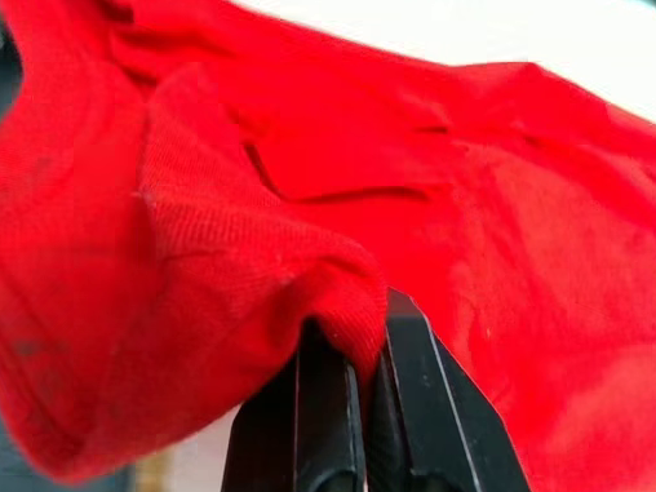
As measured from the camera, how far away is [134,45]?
19.7 centimetres

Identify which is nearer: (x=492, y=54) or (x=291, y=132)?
(x=291, y=132)

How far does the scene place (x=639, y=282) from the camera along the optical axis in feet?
0.692

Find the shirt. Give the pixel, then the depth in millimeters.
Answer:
(335, 286), 69 millimeters

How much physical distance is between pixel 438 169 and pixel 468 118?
47 mm

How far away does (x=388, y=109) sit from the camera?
236 mm

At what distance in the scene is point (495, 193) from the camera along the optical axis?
0.728 ft

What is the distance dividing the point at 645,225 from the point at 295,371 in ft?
0.734

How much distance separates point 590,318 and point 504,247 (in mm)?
42

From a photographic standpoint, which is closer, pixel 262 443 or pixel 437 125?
pixel 262 443

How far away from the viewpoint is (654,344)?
19.4cm

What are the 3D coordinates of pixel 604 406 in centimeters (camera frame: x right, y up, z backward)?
(9.5, -5.5, -17.3)

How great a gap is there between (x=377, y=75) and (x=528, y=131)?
0.081 meters

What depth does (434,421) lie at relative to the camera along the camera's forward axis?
2.45 inches

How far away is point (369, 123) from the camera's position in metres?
0.227

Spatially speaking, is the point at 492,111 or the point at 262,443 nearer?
the point at 262,443

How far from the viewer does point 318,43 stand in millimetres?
235

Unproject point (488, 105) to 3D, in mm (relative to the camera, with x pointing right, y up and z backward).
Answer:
(81, 71, -255)
